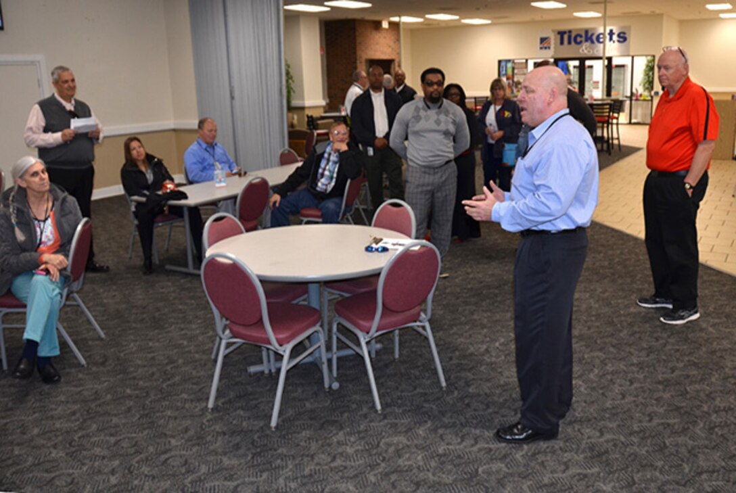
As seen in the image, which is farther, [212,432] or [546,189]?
[212,432]

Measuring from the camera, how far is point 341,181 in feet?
20.4

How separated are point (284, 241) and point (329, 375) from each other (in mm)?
860

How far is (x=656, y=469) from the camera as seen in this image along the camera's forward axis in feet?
9.83

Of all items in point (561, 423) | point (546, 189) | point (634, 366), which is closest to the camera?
point (546, 189)

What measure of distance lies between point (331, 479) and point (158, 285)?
11.5 feet

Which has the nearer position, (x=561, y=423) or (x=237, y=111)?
(x=561, y=423)

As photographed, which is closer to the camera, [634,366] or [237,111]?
[634,366]

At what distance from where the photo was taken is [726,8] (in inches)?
701

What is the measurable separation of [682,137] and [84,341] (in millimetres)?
4210

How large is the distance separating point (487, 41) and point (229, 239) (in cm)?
1883

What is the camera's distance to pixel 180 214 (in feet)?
21.4

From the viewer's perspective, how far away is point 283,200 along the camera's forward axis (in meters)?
6.39

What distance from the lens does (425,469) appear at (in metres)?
3.05

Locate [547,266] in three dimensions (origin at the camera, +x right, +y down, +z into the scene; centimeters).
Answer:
(77, 9, 297)

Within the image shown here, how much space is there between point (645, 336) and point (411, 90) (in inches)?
234

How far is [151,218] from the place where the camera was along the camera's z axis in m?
6.32

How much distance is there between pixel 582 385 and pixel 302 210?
10.9ft

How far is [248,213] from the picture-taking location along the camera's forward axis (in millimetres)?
5930

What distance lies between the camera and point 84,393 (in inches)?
154

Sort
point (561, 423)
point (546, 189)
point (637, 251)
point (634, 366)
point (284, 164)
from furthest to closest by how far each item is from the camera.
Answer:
point (284, 164)
point (637, 251)
point (634, 366)
point (561, 423)
point (546, 189)

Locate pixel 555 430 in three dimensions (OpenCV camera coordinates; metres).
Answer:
(0.88, 0.87, 3.25)

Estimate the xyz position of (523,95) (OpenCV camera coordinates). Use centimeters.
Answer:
(66, -64, 295)
